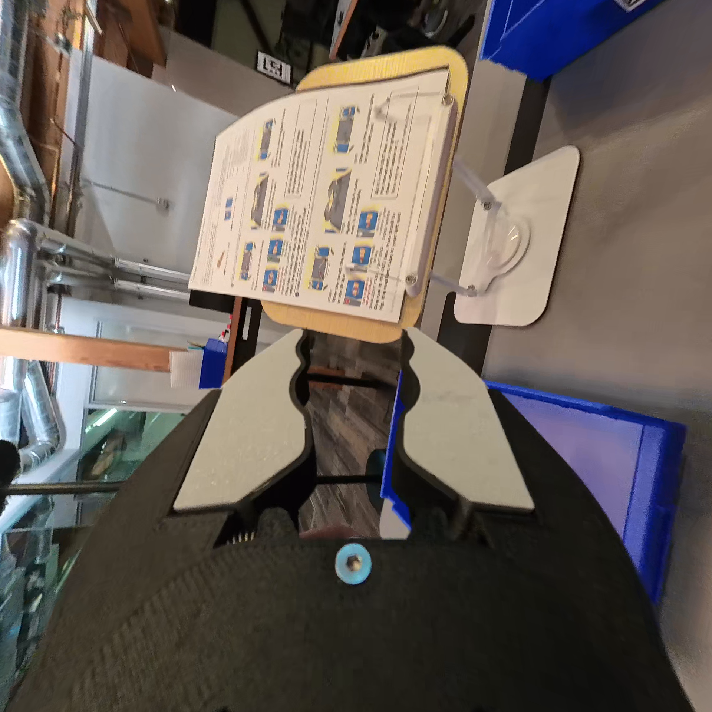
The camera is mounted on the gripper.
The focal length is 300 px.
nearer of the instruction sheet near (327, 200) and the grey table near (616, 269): The grey table
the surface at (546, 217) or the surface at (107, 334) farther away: The surface at (107, 334)
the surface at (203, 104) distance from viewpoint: 3771 mm
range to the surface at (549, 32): 345 mm
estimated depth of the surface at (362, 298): 370 mm
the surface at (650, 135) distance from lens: 296 mm
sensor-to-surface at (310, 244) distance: 399 mm
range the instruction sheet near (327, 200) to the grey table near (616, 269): 336 mm
